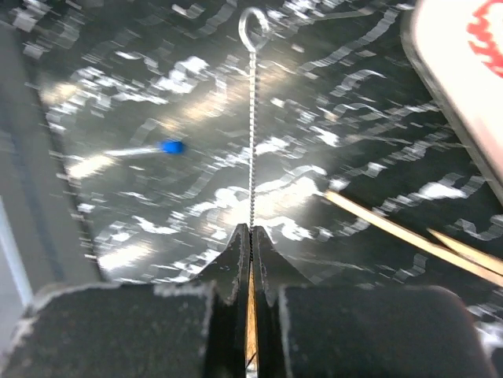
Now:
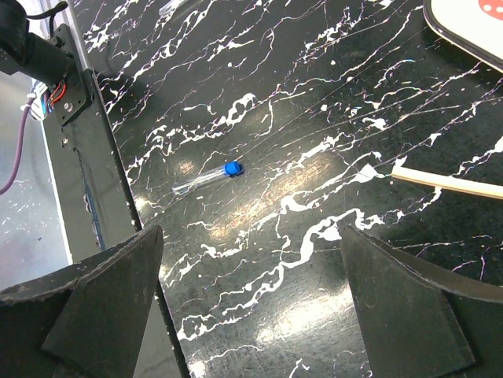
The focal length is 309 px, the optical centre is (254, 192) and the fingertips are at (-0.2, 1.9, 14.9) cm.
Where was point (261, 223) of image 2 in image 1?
[194, 209]
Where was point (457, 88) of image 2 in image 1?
[414, 123]
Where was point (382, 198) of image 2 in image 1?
[314, 214]
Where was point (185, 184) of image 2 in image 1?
[121, 150]
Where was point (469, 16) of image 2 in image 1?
[451, 47]
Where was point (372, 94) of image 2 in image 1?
[333, 102]
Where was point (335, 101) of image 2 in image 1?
[292, 99]
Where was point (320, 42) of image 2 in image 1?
[292, 16]
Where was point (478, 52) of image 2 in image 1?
[437, 90]
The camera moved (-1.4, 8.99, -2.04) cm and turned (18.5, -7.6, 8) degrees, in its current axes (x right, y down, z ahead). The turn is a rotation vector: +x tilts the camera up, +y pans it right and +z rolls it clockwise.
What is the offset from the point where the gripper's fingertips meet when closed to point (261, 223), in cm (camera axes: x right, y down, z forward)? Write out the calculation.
Match in image 1: (194, 209)
Lens distortion: small
Corrected for the turn = (194, 209) rotated by (-18.5, 7.6, -8) degrees = (243, 319)
Disparity in y = 319 - 223 = 96 px
Pixels from centre = 319 - 192 = 127 px
Depth = (focal length × move down - pixels from centre × move ahead) / disparity = (309 × 8.99 - 127 × (-2.04)) / 96 = (2777.91 - (-259.08)) / 96 = 3036.99 / 96 = 31.6 cm
Right of the camera = (x - centre x) × depth / focal length = (261 - 254) × 31.6 / 309 = 0.7 cm
Down from the camera = (y - centre y) × depth / focal length = (223 - 192) × 31.6 / 309 = 3.2 cm
Offset = (right, down, depth) - fingertips = (0.7, 3.2, 31.6) - (-0.2, 1.9, 14.9) = (0.9, 1.3, 16.7) cm
Would closing now pinch that exact spot? no
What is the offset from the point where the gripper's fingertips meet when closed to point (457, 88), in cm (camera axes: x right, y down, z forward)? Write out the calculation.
Match in image 1: (414, 123)
Lens distortion: small
Corrected for the turn = (414, 123) rotated by (-18.5, 7.6, -8) degrees = (459, 197)
Disparity in y = 197 - 88 = 109 px
Pixels from centre = 197 - 192 = 5 px
Depth = (focal length × move down - pixels from centre × move ahead) / disparity = (309 × 8.99 - 5 × (-2.04)) / 109 = (2777.91 - (-10.2)) / 109 = 2788.11 / 109 = 25.6 cm
Right of the camera ≈ 17.0 cm
Down from the camera ≈ -8.7 cm
Offset = (right, down, depth) - fingertips = (17.0, -8.7, 25.6) - (-0.2, 1.9, 14.9) = (17.2, -10.6, 10.7) cm
Would closing now pinch that exact spot? no
